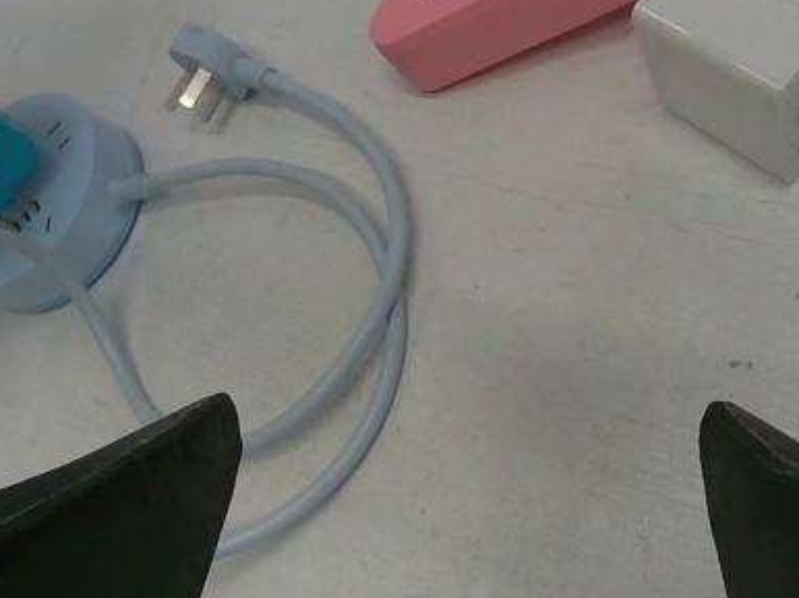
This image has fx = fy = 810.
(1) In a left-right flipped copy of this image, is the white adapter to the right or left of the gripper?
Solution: Left
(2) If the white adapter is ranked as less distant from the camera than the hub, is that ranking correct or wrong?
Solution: Correct
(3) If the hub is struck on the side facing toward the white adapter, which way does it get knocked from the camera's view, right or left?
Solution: Left
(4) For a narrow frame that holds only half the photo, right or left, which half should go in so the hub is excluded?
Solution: Right
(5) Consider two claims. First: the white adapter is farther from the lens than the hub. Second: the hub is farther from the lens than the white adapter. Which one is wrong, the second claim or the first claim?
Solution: The first claim
